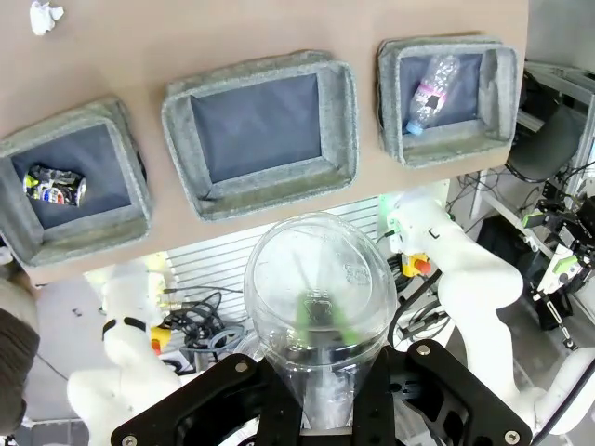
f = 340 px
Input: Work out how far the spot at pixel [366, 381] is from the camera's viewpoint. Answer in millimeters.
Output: Depth: 93 millimeters.
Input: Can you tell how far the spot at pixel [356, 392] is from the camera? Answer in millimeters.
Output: 89 millimeters or so.
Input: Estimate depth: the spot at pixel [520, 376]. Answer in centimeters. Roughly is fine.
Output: Estimated at 244 centimeters.
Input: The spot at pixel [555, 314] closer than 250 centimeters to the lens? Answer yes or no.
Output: Yes.
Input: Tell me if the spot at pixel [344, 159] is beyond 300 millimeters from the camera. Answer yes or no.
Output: Yes.
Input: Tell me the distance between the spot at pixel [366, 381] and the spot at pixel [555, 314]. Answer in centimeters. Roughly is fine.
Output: 203 centimeters
